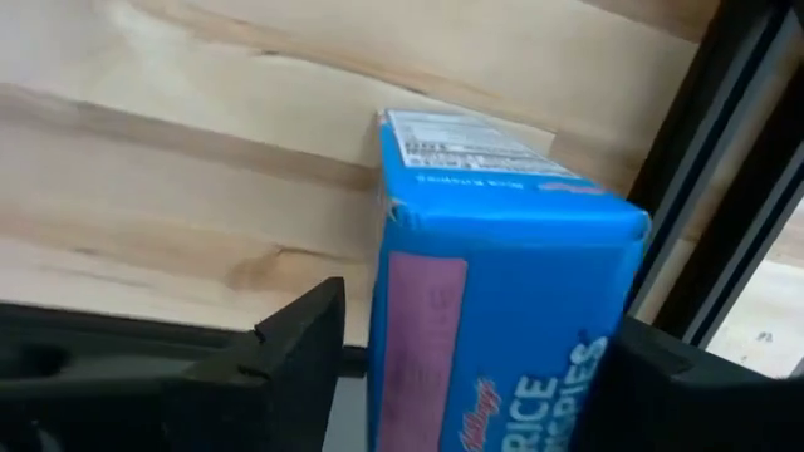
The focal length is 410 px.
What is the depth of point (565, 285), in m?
0.06
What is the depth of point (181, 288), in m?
0.18
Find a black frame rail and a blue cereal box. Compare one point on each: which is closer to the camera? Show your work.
Black frame rail: pixel (741, 188), depth ≈ 20.3 cm
Blue cereal box: pixel (503, 301), depth ≈ 6.3 cm
Comparison: 6.3 < 20.3
Closer to the camera: blue cereal box
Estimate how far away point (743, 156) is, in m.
0.20
